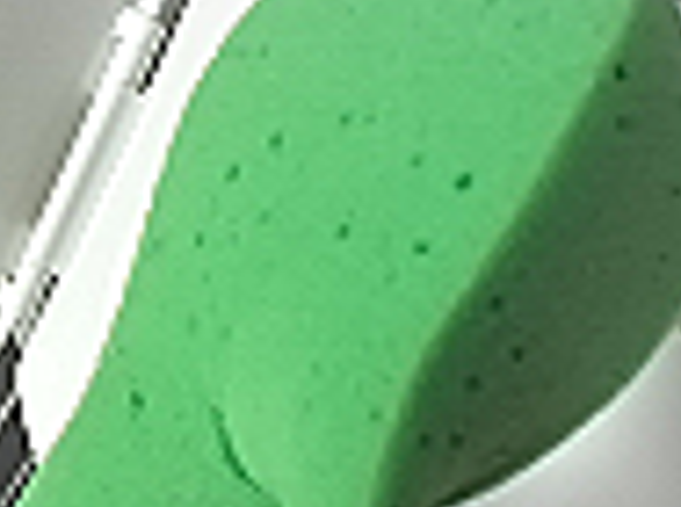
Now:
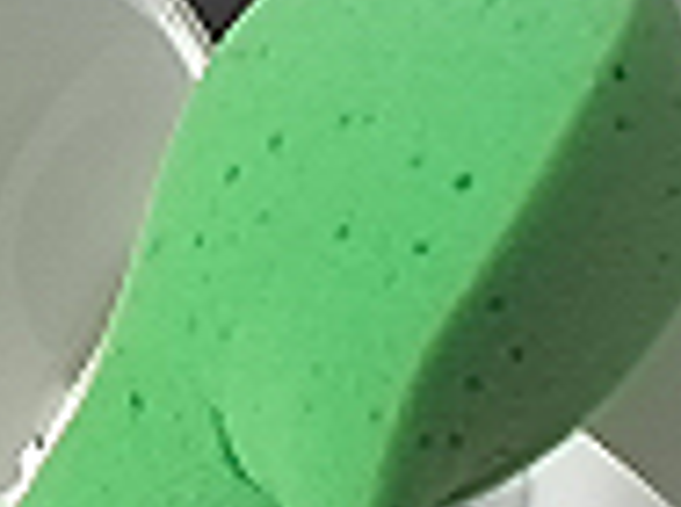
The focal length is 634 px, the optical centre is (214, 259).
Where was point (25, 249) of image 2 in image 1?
out of view
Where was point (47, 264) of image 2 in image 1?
out of view
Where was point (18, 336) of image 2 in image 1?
out of view
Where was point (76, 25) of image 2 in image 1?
out of view
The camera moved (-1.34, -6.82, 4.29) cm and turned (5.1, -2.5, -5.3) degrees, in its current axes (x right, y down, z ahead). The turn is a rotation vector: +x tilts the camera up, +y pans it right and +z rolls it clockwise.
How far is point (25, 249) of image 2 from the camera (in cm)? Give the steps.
Same point in image 1: out of view, so can't triangulate
Depth ≈ 32.3 cm
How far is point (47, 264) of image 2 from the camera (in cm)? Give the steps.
Same point in image 1: out of view, so can't triangulate
Depth ≈ 33.1 cm
